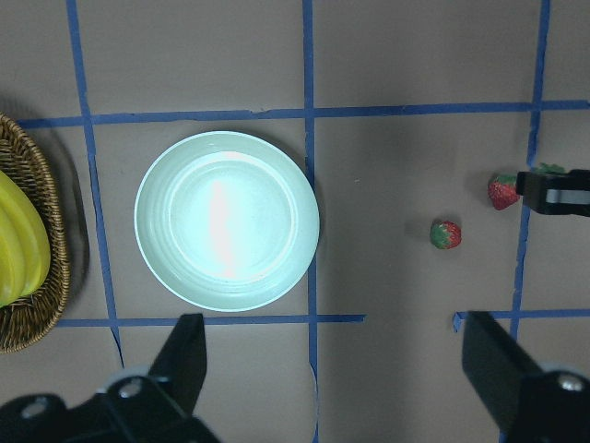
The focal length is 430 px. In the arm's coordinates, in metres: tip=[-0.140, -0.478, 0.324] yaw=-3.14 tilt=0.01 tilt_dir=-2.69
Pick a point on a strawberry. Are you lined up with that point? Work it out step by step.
Strawberry: pixel (445, 233)
Going straight down, the gripper lands at: (317, 195)
Error right in the picture ≈ 0.134 m
Error up in the picture ≈ -0.037 m
Picture right, in the arm's axes = (cos(yaw), sin(yaw)) = (cos(-3.14), sin(-3.14)) = (-1.000, -0.002)
Picture up, in the arm's axes = (-sin(yaw), cos(yaw)) = (0.002, -1.000)
Move = error right × picture right + error up × picture up = 0.134 × (-1.000, -0.002) + (-0.037) × (0.002, -1.000) = (-0.134, 0.037) m
Goal = tip + move = (-0.140, -0.478) + (-0.134, 0.037) = (-0.274, -0.441) m
Length of the move = √((-0.134)² + 0.037²) = 0.139 m
Lined up (within 0.02 m)? 0.139 ≥ 0.02, so no
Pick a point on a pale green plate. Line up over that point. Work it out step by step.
Pale green plate: pixel (228, 217)
Going straight down, the gripper lands at: (317, 195)
Error right in the picture ≈ -0.098 m
Error up in the picture ≈ -0.021 m
Picture right, in the arm's axes = (cos(yaw), sin(yaw)) = (cos(-3.14), sin(-3.14)) = (-1.000, -0.002)
Picture up, in the arm's axes = (-sin(yaw), cos(yaw)) = (0.002, -1.000)
Move = error right × picture right + error up × picture up = -0.098 × (-1.000, -0.002) + (-0.021) × (0.002, -1.000) = (0.098, 0.021) m
Goal = tip + move = (-0.140, -0.478) + (0.098, 0.021) = (-0.042, -0.457) m
Length of the move = √(0.098² + 0.021²) = 0.100 m
Lined up before moving (within 0.02 m)? 0.100 ≥ 0.02, so no
